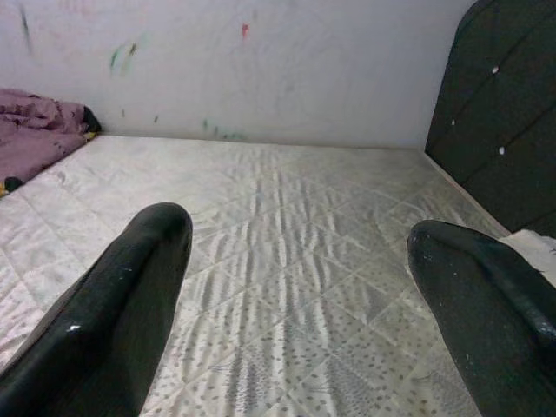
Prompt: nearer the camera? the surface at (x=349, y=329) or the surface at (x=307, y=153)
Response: surface at (x=349, y=329)

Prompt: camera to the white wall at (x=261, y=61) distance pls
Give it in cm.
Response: 124

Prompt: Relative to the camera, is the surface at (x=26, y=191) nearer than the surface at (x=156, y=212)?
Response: nope

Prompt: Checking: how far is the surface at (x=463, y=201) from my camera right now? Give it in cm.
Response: 102

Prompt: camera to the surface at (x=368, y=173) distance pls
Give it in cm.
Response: 116

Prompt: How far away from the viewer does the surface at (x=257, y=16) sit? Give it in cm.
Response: 117

